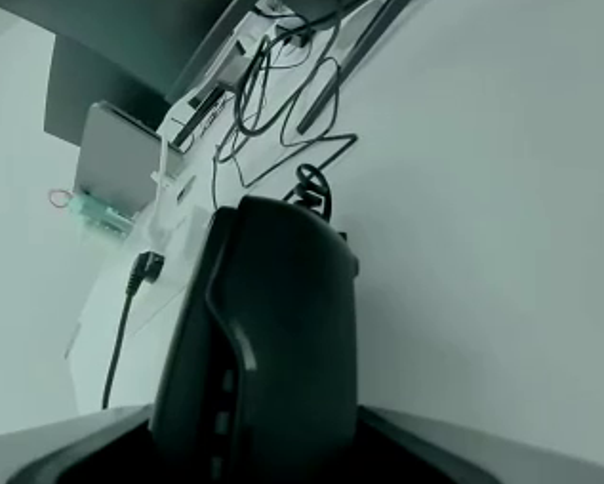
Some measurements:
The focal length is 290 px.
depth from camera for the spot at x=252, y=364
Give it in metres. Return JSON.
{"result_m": 0.080}
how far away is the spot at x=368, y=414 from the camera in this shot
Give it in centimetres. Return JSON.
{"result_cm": 9.4}
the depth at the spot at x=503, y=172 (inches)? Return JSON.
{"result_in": 5.2}
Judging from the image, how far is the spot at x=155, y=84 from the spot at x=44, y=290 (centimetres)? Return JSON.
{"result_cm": 154.1}
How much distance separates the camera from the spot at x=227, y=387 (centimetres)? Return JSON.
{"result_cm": 8.1}
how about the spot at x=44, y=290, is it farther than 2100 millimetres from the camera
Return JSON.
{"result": false}
